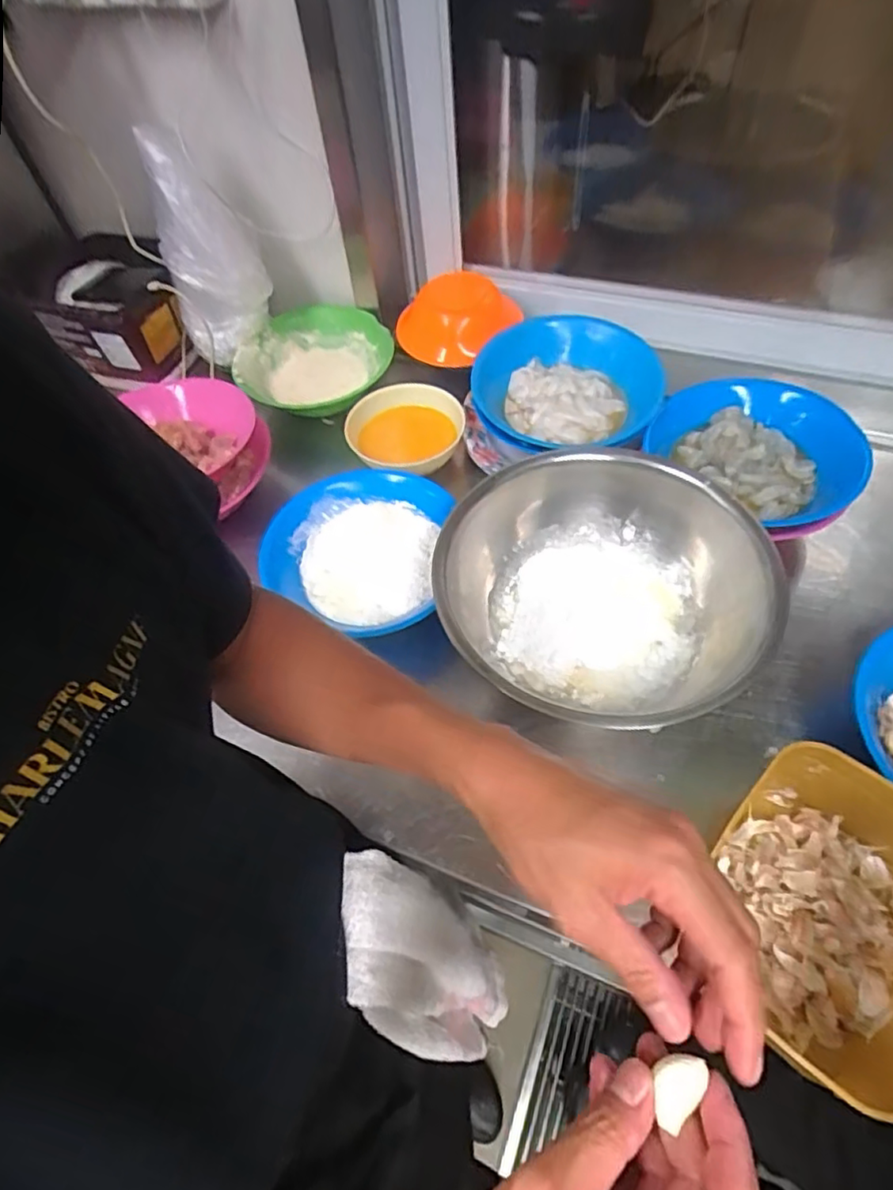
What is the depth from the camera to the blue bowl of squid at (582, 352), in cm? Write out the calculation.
Edge pixels: (469, 387), (666, 387)
Physical size across the line of sight ≈ 23.3 cm
Size in pixels = 666 - 469 = 197 px
Focal length ≈ 620 px
Depth = focal length · physical size / size in pixels = 620 · 23.3 / 197 = 73.3 cm
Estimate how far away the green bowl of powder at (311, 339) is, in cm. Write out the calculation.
Edge pixels: (233, 360), (392, 360)
Physical size across the line of sight ≈ 21.9 cm
Size in pixels = 392 - 233 = 159 px
Depth = focal length · physical size / size in pixels = 620 · 21.9 / 159 = 85.4 cm
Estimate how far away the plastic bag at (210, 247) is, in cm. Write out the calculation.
Edge pixels: (148, 125), (227, 367)
Physical size across the line of sight ≈ 30.5 cm
Size in pixels = √((227 - 148)² + (367 - 125)²) = 255 px
Depth = focal length · physical size / size in pixels = 620 · 30.5 / 255 = 74.2 cm
